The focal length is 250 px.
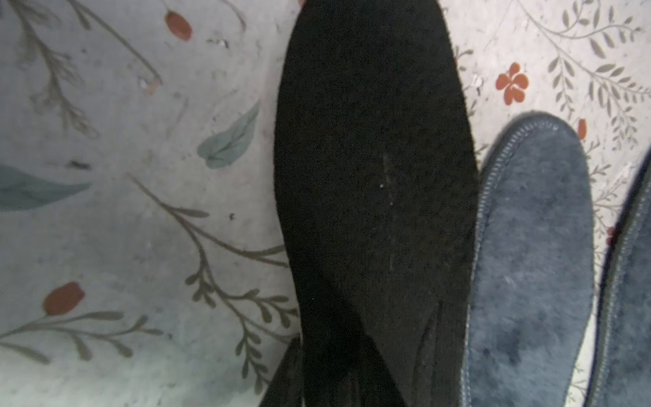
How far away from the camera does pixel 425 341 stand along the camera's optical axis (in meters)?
0.10

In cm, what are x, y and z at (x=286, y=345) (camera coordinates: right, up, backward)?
(-1.5, -5.0, -9.4)

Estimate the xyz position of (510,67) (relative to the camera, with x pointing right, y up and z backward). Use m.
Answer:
(0.078, 0.054, -0.105)

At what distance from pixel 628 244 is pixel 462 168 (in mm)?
113

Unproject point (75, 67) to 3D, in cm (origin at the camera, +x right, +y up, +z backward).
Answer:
(-6.9, 3.5, -7.1)

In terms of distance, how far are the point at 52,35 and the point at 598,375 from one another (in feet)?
0.89

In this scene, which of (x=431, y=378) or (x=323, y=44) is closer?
(x=323, y=44)

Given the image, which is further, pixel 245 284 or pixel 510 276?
pixel 510 276

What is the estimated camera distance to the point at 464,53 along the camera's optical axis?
99mm

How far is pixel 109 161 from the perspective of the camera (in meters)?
0.07

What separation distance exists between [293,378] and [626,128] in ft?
0.63

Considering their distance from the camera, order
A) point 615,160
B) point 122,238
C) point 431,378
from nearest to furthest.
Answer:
point 122,238 < point 431,378 < point 615,160

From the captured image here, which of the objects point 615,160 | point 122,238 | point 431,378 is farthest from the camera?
point 615,160

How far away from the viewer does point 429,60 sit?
0.09 metres

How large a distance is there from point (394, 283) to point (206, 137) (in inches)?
3.26

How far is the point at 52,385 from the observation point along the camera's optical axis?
0.08 m

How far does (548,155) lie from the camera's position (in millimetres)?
110

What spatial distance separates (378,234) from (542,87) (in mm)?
99

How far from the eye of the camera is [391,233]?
9.4 centimetres

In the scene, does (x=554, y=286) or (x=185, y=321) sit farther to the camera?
(x=554, y=286)

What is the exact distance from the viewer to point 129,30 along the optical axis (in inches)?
2.87

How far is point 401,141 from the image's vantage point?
0.09 m
